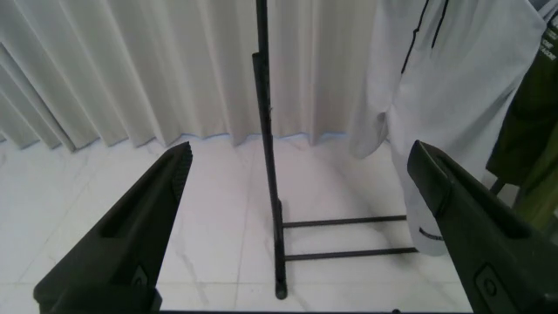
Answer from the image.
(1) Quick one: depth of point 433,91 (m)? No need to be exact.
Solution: approximately 0.6 metres
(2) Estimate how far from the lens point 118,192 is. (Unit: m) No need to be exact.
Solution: approximately 1.3 metres
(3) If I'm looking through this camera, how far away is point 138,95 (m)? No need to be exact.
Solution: approximately 1.4 metres
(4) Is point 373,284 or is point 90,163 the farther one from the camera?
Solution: point 90,163
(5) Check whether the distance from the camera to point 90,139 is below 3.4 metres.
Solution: yep
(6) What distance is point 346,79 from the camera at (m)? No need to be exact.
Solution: approximately 1.4 metres
